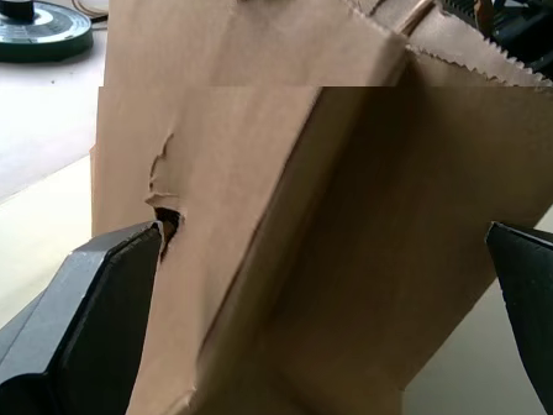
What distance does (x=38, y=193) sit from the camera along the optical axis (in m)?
0.23

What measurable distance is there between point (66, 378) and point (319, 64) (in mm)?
64

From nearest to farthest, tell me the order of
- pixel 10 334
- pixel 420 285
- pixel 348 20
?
1. pixel 10 334
2. pixel 348 20
3. pixel 420 285

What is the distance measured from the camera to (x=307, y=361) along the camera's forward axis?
111mm

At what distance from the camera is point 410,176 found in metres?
0.10

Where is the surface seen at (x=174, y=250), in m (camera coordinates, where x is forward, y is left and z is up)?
(0.118, 0.025, -0.010)

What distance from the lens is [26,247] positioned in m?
0.20

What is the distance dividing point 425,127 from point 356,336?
5.0cm

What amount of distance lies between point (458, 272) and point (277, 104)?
0.05 metres

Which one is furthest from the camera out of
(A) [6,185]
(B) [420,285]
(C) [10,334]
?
(A) [6,185]

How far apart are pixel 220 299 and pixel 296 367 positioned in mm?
27

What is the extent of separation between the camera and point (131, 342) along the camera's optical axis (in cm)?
8.1

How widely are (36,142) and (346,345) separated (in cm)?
22.2

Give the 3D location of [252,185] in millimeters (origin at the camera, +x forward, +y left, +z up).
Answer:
(94, 5, 4)

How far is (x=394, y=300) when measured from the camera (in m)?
0.11

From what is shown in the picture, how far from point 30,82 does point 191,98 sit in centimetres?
25.3

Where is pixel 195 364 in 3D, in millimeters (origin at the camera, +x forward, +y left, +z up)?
(98, 16, -32)

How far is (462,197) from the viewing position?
97 mm

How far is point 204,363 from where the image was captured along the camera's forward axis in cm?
9.7

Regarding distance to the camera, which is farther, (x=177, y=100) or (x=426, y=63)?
(x=177, y=100)

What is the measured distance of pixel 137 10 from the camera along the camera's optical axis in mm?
158

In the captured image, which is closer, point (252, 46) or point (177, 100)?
point (252, 46)

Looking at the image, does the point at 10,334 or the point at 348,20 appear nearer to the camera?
the point at 10,334
